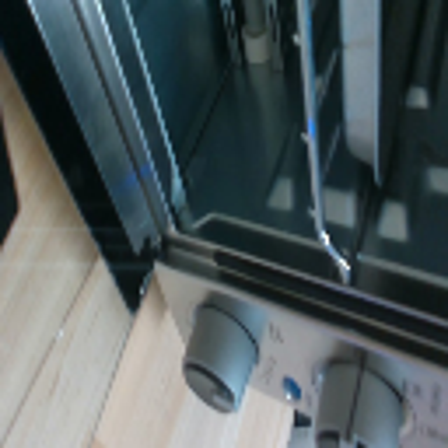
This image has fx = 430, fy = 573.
**Would a 12 mm slot accommodate the round knob at (x=218, y=351) widthwise? Reply YES or NO.**
NO

**How far apart are the oven at (x=264, y=124) and the round knob at (x=218, y=351) in real space, point to point? Reply in plain English.**
The direct distance between the oven at (x=264, y=124) and the round knob at (x=218, y=351) works out to 84 mm.

